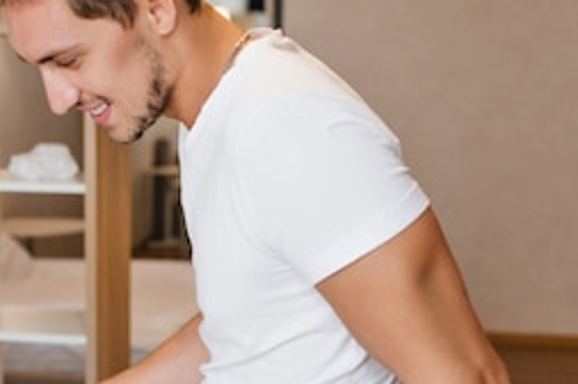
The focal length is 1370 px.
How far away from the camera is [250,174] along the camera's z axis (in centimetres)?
130

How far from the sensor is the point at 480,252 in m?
5.99

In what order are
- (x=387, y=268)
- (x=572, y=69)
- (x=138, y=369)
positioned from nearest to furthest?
1. (x=387, y=268)
2. (x=138, y=369)
3. (x=572, y=69)

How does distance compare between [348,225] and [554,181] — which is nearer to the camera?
[348,225]

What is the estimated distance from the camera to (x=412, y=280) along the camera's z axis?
1.23 m

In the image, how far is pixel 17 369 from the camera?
4621mm

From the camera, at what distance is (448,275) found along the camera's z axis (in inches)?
50.0

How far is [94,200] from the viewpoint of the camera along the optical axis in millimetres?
2905

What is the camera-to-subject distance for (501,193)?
19.5 feet

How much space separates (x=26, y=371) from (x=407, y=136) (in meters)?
2.08

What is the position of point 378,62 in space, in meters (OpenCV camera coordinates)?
(0.37, -0.54, 5.93)

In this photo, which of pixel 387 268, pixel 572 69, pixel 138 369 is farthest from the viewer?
pixel 572 69

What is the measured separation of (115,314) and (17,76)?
4.03m

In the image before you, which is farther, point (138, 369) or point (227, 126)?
point (138, 369)

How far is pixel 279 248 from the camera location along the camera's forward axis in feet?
4.27

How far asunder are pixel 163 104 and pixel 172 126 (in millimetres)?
8319

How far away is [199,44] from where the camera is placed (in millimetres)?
1459

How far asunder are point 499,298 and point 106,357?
3.25m

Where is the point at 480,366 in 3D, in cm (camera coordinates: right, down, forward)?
(17, 16, 126)

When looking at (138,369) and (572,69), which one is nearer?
(138,369)

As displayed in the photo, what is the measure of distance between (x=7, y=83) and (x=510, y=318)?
271cm

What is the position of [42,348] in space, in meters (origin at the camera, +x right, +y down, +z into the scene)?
(-0.84, 0.53, 4.57)

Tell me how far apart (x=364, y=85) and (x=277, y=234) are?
472cm
